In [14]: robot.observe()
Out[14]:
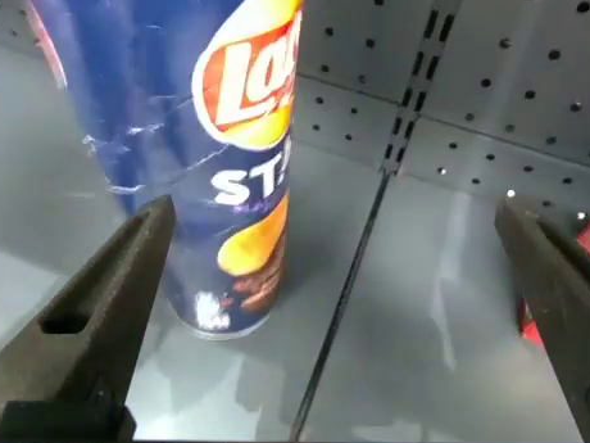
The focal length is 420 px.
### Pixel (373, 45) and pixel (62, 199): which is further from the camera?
Pixel (62, 199) is the farther one.

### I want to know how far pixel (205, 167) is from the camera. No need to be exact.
Around 13 centimetres.

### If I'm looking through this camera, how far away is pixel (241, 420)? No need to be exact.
The depth is 22 centimetres.

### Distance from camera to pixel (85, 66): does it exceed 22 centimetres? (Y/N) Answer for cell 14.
N

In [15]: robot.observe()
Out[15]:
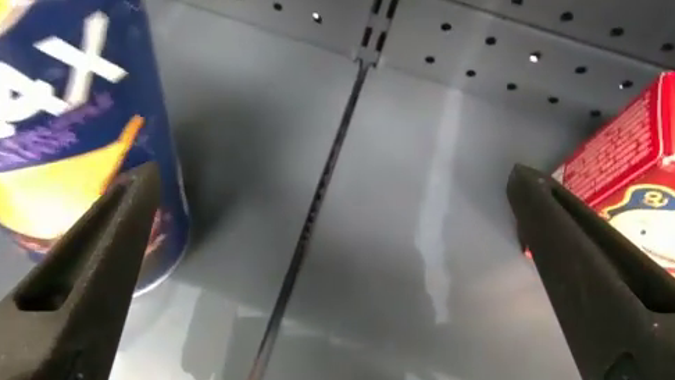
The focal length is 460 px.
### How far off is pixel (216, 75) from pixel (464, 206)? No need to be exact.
The distance is about 16 centimetres.

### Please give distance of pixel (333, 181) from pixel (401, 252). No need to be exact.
Approximately 5 centimetres.

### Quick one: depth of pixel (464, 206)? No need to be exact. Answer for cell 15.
About 24 centimetres.

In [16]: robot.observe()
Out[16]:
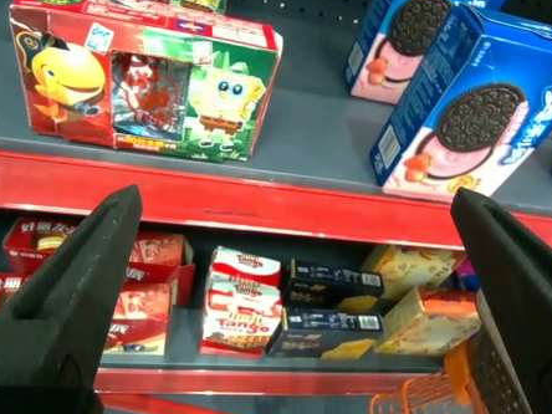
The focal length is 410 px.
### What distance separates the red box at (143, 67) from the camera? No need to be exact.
I'd say 25 centimetres.

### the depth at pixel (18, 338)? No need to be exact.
Roughly 7 centimetres.

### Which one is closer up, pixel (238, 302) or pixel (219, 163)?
Pixel (219, 163) is the nearer one.

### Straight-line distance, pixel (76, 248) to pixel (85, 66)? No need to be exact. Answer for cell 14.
The distance is about 19 centimetres.

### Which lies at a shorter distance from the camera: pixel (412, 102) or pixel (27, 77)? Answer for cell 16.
Pixel (27, 77), it seems.

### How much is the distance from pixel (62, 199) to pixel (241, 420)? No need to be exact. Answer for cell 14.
I'd say 19 centimetres.

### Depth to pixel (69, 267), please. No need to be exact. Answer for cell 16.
9 centimetres.

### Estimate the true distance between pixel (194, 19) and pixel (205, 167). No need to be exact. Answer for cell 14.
It comes to 5 centimetres.

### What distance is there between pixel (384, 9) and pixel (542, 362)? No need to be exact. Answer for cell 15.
Straight line: 19 centimetres.

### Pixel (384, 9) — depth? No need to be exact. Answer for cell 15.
About 25 centimetres.

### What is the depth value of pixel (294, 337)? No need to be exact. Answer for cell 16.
About 60 centimetres from the camera.

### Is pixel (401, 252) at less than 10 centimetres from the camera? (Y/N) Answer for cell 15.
N

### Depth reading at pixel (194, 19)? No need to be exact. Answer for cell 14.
9 centimetres or so.

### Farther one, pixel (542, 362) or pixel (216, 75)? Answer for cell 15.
pixel (216, 75)

